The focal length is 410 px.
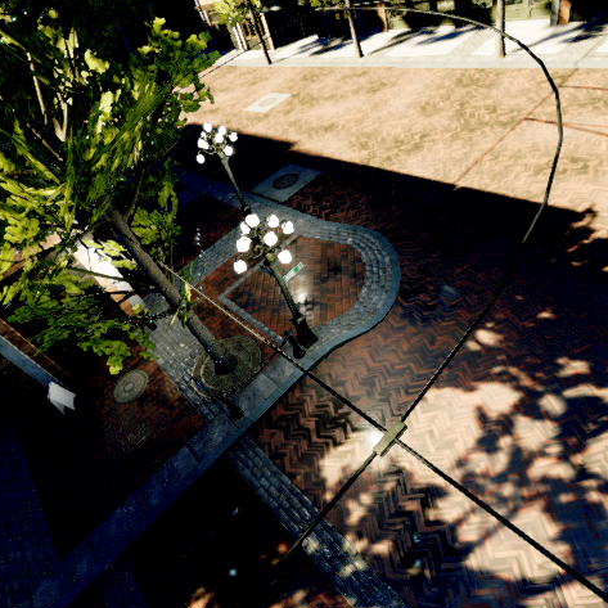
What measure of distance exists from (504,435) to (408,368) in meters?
2.20

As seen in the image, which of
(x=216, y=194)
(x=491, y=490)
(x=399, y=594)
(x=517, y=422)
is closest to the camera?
(x=399, y=594)

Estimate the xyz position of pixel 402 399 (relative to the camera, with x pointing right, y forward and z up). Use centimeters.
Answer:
(199, 831, -192)

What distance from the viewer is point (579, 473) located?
6.56 meters

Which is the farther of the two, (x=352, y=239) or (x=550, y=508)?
(x=352, y=239)

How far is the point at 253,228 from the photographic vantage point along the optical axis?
7.63m

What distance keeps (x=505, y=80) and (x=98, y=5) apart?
55.0ft

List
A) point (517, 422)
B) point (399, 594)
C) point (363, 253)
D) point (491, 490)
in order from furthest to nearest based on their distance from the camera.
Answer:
point (363, 253) > point (517, 422) > point (491, 490) > point (399, 594)

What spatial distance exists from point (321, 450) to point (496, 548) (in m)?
3.25

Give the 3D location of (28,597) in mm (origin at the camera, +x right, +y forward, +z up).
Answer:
(-5161, 7641, -5497)

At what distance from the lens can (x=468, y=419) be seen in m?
7.65

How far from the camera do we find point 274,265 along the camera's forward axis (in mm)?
8089

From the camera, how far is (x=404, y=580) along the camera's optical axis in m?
6.26

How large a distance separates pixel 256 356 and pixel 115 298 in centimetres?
445

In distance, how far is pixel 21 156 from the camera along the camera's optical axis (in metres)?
4.73

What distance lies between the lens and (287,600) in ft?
21.4

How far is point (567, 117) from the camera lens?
1335 cm

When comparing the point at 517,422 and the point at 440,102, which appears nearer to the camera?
the point at 517,422

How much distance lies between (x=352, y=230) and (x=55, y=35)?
8.92m

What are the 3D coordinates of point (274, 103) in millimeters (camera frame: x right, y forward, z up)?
(-1623, 22411, 10913)

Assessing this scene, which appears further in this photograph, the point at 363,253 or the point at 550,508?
the point at 363,253

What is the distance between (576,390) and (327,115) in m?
16.1

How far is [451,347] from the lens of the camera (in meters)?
8.81
